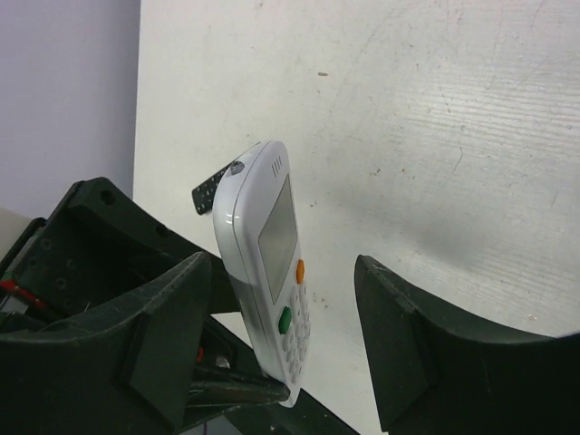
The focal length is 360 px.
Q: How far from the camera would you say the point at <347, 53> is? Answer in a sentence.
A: It's about 33.0 centimetres away.
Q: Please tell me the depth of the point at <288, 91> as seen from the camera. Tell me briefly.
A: 38.2 centimetres, roughly.
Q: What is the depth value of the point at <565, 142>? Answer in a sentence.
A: I'd say 23.0 centimetres.
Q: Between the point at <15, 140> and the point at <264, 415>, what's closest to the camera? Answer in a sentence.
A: The point at <264, 415> is closer.
